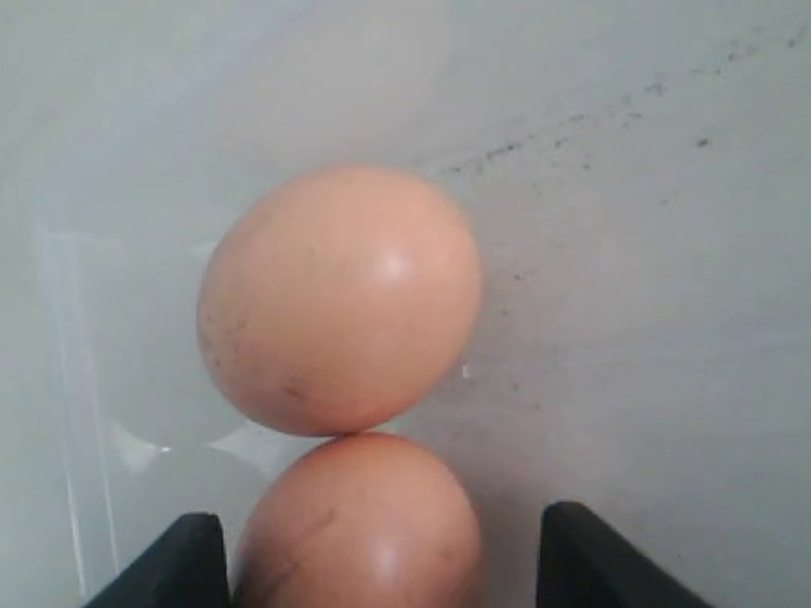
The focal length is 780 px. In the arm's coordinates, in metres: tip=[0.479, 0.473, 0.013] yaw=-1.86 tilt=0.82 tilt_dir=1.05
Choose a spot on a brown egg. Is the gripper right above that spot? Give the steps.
Brown egg: at (358, 597)
Going straight down, the gripper lands at: (381, 568)
Offset right in the picture ≈ 0.008 m (measured parallel to the ground, though from here the point appears left of the landing spot)
Offset up in the picture ≈ 0.002 m
Picture right, in the arm's axes = (cos(yaw), sin(yaw)) = (cos(-1.86), sin(-1.86)) = (-0.285, -0.958)
Picture up, in the arm's axes = (-sin(yaw), cos(yaw)) = (0.958, -0.285)
Move = offset right · picture right + offset up · picture up = 0.008 · (-0.285, -0.958) + 0.002 · (0.958, -0.285) = (0.000, -0.008) m
Goal = tip + move = (0.479, 0.473) + (0.000, -0.008) = (0.479, 0.465) m
Distance to move = √(0.000² + (-0.008)²) = 0.008 m
Lined up (within 0.02 m)? 0.008 < 0.02, so yes
